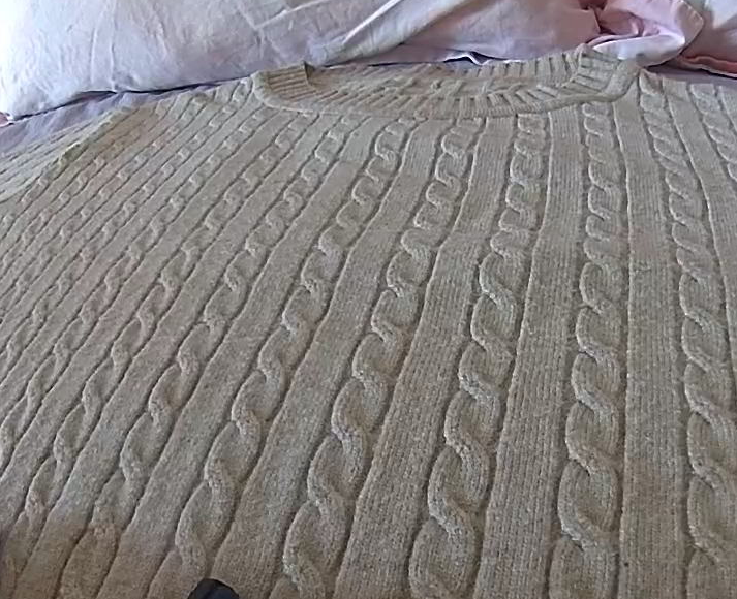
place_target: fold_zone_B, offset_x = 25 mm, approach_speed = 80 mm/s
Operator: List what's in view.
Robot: A knitted sweater, pale pillow-like bedding, some pink fabric, and a small dark tip at the bottom edge.
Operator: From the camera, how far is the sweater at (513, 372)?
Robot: 14 cm.
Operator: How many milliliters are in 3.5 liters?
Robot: 3.5 liters is 3500 milliliters.
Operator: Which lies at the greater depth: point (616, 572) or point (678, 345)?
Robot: Point (678, 345).
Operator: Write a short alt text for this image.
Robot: A beige cable-knit sweater laid flat in front of pale pink and lavender fabric.
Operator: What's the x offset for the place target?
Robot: 25 mm
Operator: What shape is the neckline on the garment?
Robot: It's a wide, rounded crew neck with a ribbed band.
